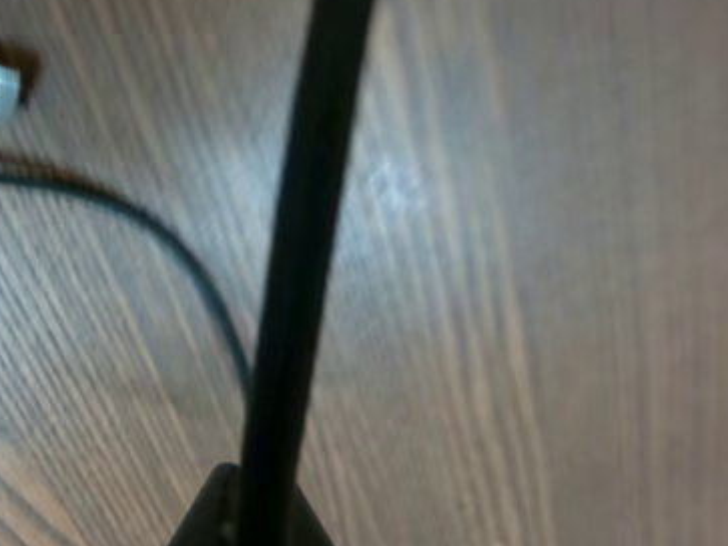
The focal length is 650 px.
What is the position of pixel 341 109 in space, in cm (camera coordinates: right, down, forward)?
(-0.6, -4.2, 16.9)

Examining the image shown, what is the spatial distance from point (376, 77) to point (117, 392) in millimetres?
117

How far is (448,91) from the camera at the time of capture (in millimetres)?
176

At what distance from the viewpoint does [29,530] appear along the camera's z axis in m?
0.20

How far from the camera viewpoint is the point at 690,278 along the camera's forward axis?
0.23 m

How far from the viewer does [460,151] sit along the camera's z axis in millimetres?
185

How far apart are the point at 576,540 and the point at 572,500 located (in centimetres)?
2.4

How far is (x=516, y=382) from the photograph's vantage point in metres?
0.23

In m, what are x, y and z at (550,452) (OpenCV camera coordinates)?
(0.066, 0.065, 0.249)

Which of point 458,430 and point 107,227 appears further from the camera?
point 458,430

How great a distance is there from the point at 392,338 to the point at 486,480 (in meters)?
0.08

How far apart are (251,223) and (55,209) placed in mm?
52

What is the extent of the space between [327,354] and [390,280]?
0.03 metres

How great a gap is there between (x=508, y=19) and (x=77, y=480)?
186mm

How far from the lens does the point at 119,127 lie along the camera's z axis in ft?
0.51

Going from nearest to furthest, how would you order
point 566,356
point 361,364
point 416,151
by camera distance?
point 416,151 < point 361,364 < point 566,356

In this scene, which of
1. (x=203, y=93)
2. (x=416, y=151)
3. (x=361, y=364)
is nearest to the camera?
(x=203, y=93)

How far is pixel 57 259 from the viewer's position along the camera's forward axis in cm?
16.5

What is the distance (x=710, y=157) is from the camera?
8.23 inches

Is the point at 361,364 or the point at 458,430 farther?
the point at 458,430

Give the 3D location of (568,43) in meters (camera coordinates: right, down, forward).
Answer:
(0.053, -0.060, 0.180)

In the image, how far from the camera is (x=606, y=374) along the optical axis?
0.781 ft

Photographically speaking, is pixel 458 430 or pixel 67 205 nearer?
pixel 67 205
